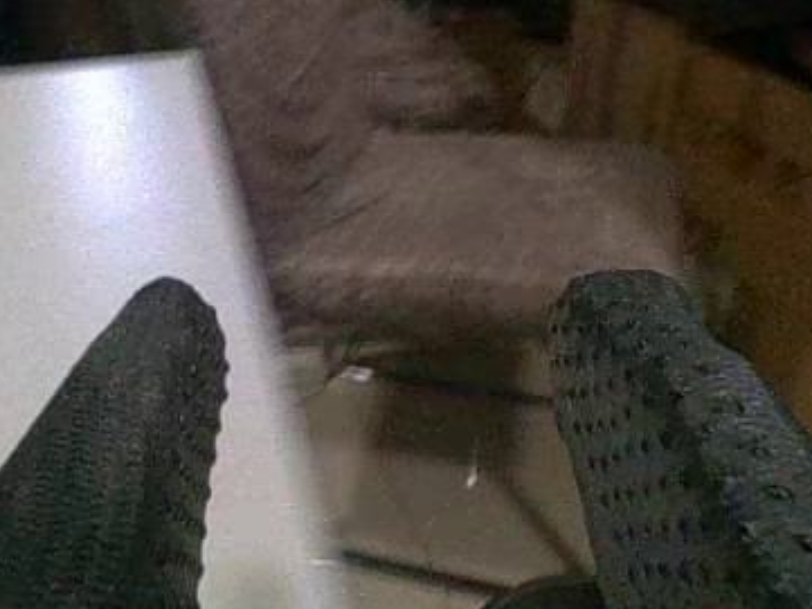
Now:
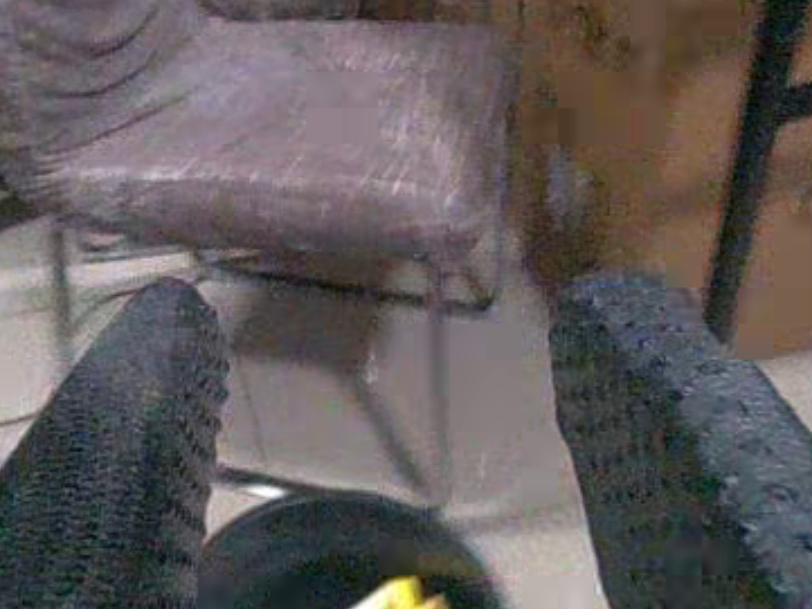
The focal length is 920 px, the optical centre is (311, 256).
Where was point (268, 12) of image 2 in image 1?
[417, 124]
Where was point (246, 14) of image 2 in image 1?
[399, 126]
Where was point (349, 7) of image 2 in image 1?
[492, 124]
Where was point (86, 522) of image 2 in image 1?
on the gripper
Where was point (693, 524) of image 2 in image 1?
on the gripper
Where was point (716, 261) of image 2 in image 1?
out of view
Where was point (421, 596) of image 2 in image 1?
out of view
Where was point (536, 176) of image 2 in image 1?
hidden
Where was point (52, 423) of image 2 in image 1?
on the gripper
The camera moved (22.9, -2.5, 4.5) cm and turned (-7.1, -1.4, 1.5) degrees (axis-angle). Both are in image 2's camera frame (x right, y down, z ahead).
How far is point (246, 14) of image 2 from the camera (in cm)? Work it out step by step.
Same point in image 1: (399, 126)
Lens distortion: small
With the camera's turn undone = (399, 126) rotated by (7.1, 1.4, -1.5) degrees = (419, 4)
Parallax in x = 419 - 246 = 173 px
Pixels from centre = 419 - 311 = 108 px
Depth = (focal length * move right - pixels from centre * move ahead) / parallax = (920 * 22.9 - 108 * 4.5) / 173 = (21068 - 486) / 173 = 20582 / 173 = 119.0 cm
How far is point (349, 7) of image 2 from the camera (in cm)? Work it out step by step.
Same point in image 1: (492, 124)
Lens distortion: small
With the camera's turn undone = (492, 124) rotated by (7.1, 1.4, -1.5) degrees = (515, -1)
Parallax in x = 515 - 349 = 166 px
Pixels from centre = 515 - 311 = 204 px
Depth = (focal length * move right - pixels from centre * move ahead) / parallax = (920 * 22.9 - 204 * 4.5) / 166 = (21068 - 918) / 166 = 20150 / 166 = 121.4 cm
